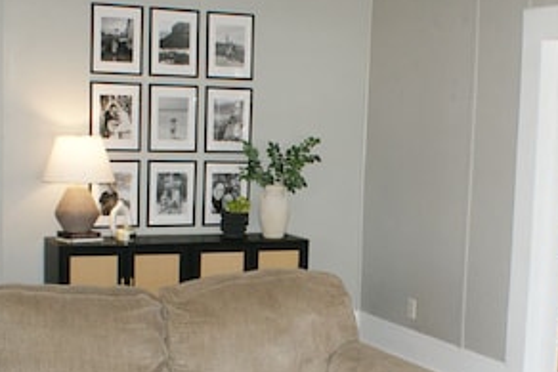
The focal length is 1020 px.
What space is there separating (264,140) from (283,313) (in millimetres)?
3086

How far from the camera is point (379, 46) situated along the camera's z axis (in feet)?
23.3

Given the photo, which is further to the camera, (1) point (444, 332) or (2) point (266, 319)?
(1) point (444, 332)

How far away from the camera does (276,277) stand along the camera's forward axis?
415cm

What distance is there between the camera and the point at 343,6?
23.4ft

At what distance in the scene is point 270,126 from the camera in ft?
23.0

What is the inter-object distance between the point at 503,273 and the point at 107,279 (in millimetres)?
2317

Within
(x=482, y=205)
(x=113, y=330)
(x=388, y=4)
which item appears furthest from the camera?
(x=388, y=4)

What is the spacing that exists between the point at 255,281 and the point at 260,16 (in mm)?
3178

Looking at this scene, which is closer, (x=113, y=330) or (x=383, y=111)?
(x=113, y=330)

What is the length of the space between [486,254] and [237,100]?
201 centimetres

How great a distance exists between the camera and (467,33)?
6124 millimetres

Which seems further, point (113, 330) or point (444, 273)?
point (444, 273)

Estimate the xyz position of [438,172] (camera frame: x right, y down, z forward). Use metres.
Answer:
(1.00, -0.08, 6.38)

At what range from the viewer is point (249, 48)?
687cm

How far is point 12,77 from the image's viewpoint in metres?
6.22

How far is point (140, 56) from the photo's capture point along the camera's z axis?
6551mm

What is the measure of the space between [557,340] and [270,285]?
212 cm

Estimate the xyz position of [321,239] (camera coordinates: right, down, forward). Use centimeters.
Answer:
(30, 38, 715)

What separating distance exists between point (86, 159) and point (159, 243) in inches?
26.3

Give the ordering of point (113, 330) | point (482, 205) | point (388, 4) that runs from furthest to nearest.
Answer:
point (388, 4)
point (482, 205)
point (113, 330)

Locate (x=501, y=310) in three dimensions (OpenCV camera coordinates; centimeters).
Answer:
(127, 71, 575)

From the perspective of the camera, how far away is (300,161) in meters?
6.76
